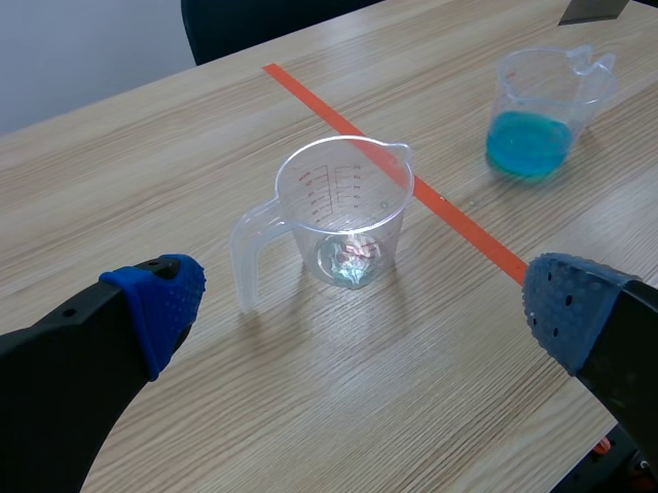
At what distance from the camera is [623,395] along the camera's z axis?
3.01 inches

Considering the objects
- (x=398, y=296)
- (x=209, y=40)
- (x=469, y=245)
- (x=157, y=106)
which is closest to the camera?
(x=398, y=296)

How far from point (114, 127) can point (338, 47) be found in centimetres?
31.2

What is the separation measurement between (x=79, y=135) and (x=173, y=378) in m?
0.34

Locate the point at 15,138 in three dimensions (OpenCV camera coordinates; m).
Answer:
(-0.372, -0.138, 0.469)

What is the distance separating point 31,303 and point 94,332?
32.8 cm

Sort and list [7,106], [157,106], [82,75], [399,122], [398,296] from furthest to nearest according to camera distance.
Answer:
[82,75]
[7,106]
[157,106]
[399,122]
[398,296]

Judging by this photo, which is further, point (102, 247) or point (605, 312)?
point (102, 247)

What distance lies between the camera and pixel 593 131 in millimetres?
425

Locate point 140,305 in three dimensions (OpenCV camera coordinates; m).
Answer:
(-0.043, 0.011, 0.090)

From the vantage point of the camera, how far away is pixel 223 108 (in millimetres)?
485

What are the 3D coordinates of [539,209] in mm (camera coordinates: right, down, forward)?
(187, -42, 364)

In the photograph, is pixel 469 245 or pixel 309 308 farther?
pixel 469 245

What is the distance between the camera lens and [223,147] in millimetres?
440

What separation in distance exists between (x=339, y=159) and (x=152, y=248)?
0.19 meters

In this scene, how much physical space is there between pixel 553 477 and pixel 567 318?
20.6 centimetres

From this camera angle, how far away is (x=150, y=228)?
375 millimetres

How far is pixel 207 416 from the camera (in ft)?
0.89

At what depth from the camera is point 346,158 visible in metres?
0.31

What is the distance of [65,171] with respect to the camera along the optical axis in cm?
43.0

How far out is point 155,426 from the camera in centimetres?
26.8

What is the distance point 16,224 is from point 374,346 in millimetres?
362
